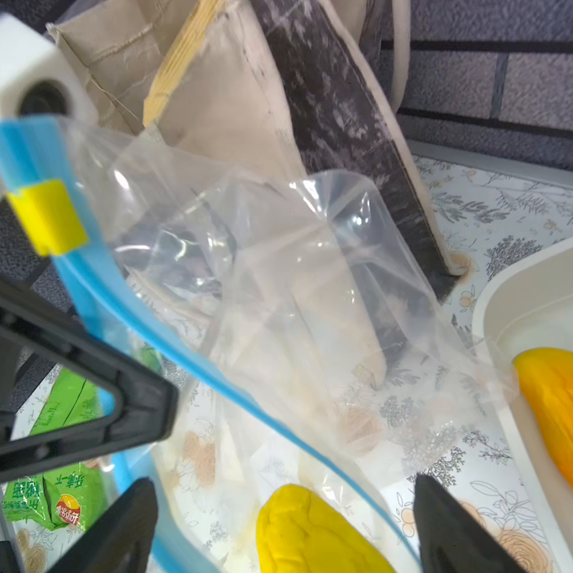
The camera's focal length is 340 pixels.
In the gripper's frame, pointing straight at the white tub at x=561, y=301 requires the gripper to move down.
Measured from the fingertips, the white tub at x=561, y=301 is 339 millimetres away.
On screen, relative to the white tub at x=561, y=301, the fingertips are lower.
